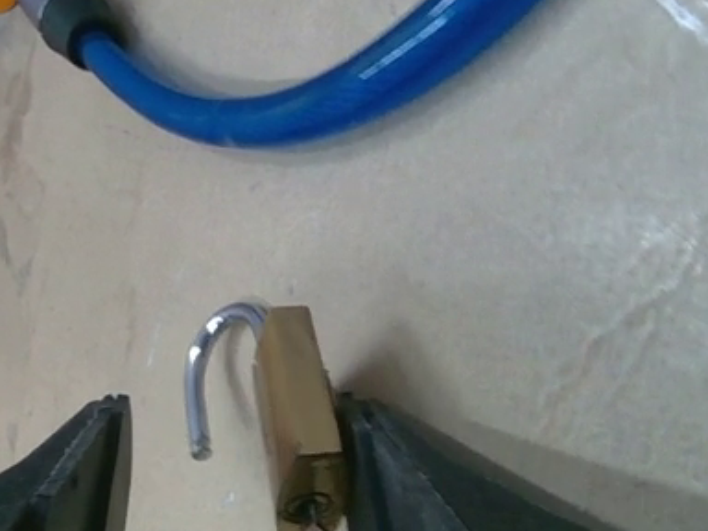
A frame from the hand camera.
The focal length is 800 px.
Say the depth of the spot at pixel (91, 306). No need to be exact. 11 in
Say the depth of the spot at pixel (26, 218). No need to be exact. 13 in
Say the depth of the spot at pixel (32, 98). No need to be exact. 13 in
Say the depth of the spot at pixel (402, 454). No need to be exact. 4 in
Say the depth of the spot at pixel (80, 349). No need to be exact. 11 in
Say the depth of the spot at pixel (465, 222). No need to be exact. 6 in
